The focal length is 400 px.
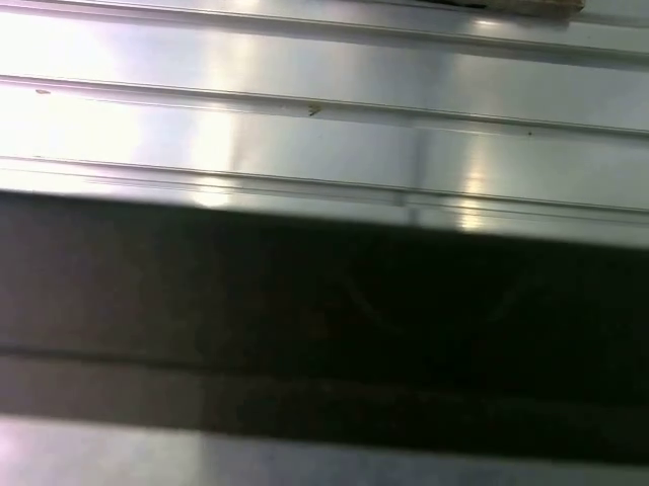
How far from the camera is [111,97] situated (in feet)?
0.66

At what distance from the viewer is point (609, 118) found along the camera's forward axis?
0.20 meters

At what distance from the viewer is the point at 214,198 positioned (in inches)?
7.90

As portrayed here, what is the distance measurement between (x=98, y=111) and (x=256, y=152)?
8.2cm

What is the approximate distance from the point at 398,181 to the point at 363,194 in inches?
0.73

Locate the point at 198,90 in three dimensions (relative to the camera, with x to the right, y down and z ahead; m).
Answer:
(-0.064, -0.080, 0.201)

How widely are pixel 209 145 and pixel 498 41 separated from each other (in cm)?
15.7

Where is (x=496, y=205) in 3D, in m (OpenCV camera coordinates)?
(0.087, -0.022, 0.203)

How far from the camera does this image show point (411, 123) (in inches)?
8.00

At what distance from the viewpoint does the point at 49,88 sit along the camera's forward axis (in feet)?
0.66

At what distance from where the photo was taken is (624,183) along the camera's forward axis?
7.96 inches

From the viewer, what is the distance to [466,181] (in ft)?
0.66

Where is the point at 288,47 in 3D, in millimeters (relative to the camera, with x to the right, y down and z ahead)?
(-18, -102, 203)

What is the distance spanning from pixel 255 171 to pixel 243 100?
37 millimetres

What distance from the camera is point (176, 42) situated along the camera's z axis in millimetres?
201

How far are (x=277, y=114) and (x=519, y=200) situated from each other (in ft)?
0.43

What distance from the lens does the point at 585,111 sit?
0.20 m

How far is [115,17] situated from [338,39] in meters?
0.11
